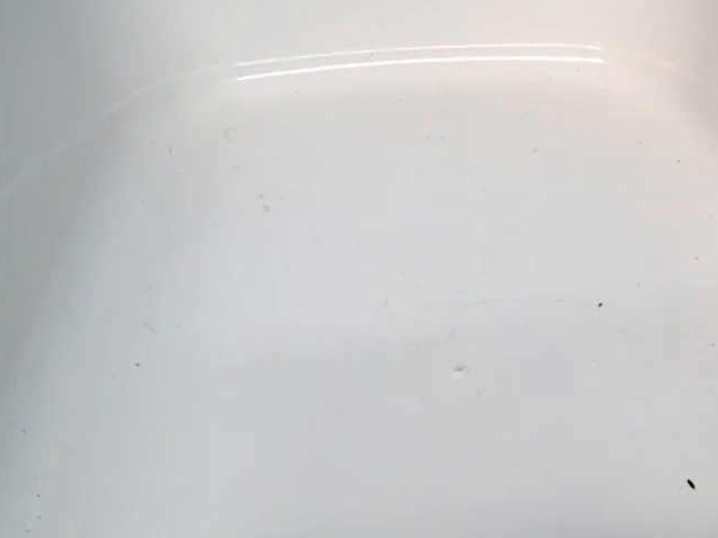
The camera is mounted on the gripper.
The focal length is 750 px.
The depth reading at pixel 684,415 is 23.4 centimeters.
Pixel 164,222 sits 33.3 centimeters from the camera.
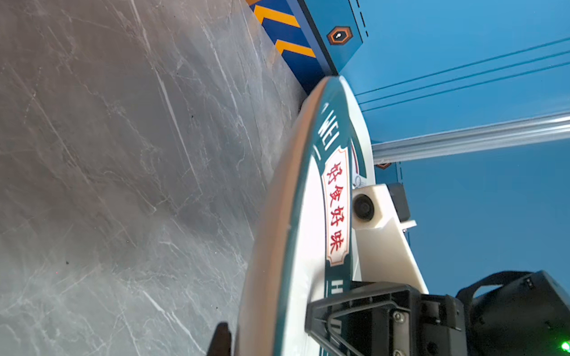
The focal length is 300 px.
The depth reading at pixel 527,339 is 23.5 centimeters.
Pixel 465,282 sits 79.5 centimeters from the camera.
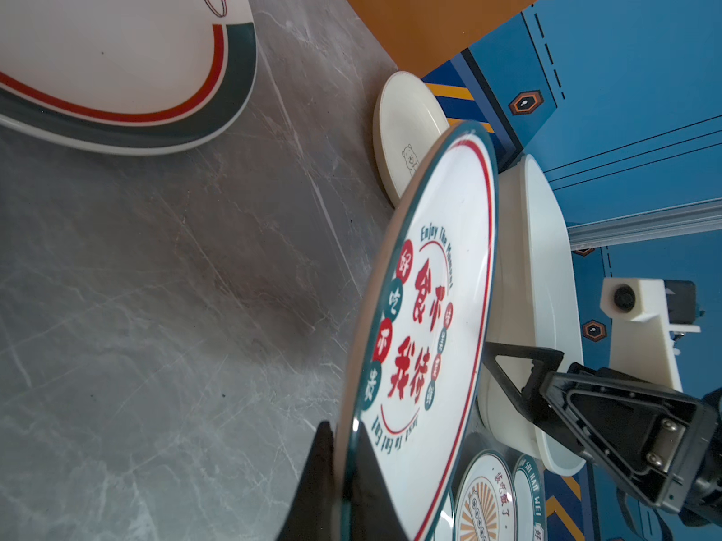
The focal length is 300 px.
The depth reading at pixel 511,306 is 45.4 centimeters.
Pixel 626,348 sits 25.9 centimeters from the camera.
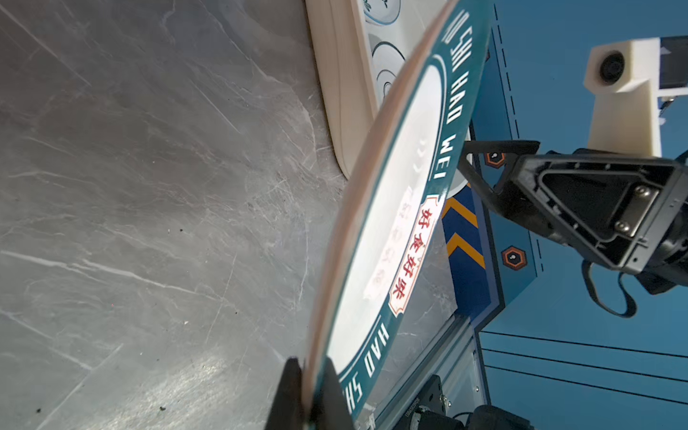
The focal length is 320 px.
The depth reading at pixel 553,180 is 22.0 centimeters.
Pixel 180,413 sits 24.3 centimeters from the camera.
